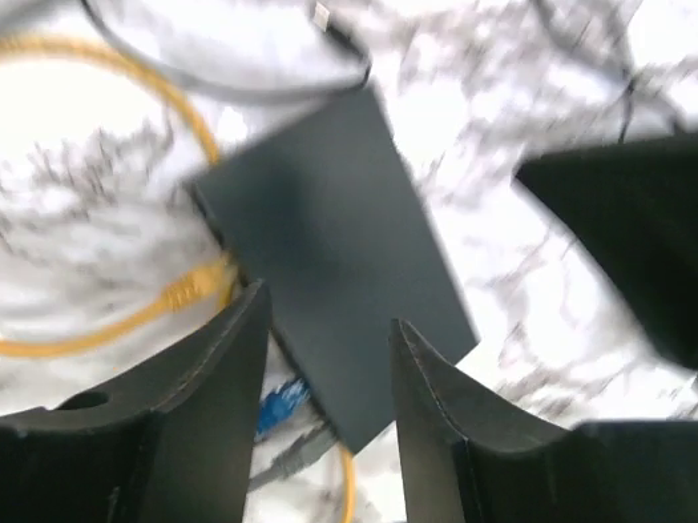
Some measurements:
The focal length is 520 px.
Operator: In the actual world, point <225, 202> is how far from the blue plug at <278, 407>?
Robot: 4.0 inches
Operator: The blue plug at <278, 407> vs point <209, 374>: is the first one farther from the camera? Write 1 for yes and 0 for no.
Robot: 1
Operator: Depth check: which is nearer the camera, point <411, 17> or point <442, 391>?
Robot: point <442, 391>
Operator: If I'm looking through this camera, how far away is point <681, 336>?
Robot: 5.7 inches
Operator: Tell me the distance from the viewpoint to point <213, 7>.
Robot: 9.3 inches
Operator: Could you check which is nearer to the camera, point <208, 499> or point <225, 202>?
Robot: point <208, 499>
